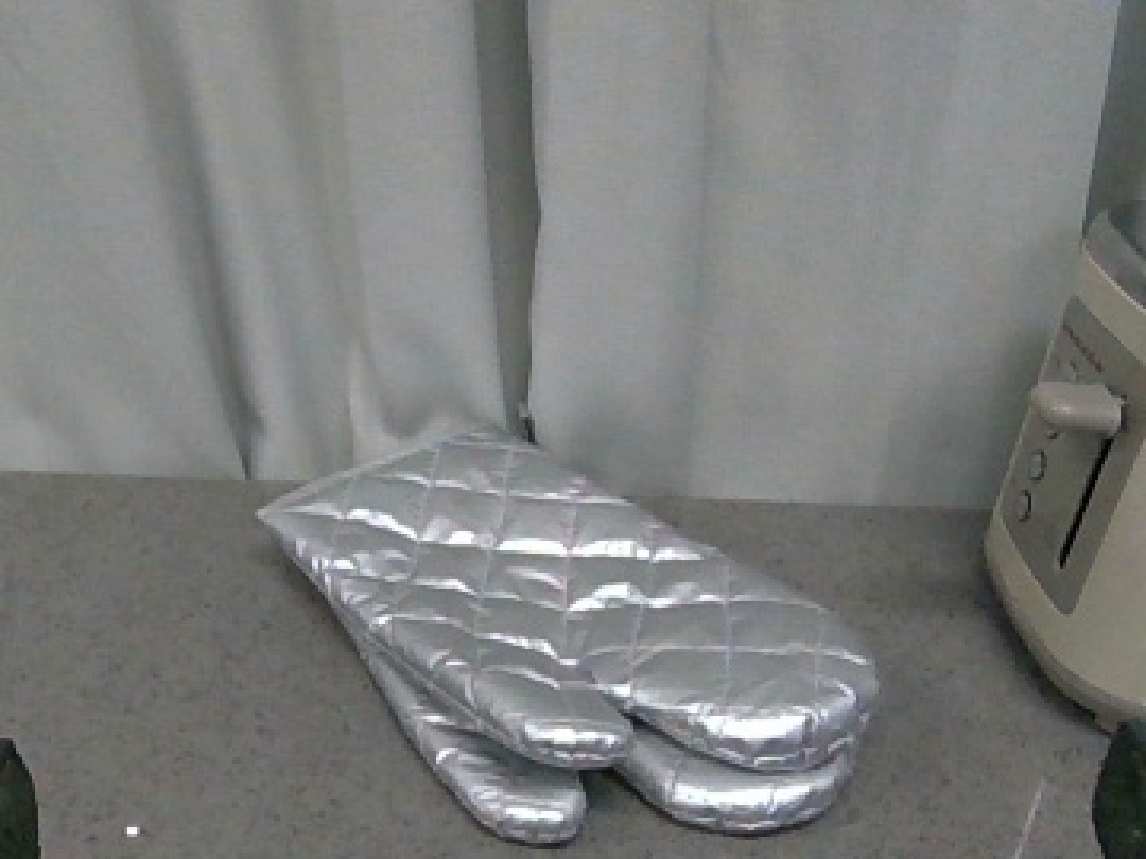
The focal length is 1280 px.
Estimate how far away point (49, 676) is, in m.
0.547
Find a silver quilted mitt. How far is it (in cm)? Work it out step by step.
Position in the image: (536, 615)
Endpoints: (286, 498), (828, 800)
Span in pixels = sqrt((828 - 286)**2 + (800 - 498)**2) = 620 px
Real span ~ 27.5 cm
Depth = focal length * real span / span in pixels = 1280 * 27.5 / 620 = 56.8 cm
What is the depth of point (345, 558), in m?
0.564
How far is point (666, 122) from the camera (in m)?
0.561
